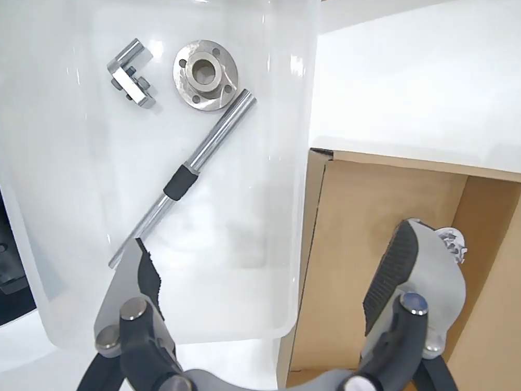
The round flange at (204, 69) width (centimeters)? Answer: 5.8
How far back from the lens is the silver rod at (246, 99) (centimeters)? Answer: 23.6
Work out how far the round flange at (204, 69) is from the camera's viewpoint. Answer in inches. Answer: 8.9
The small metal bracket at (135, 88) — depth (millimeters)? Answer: 213
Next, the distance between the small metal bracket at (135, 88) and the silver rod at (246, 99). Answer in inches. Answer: 3.8
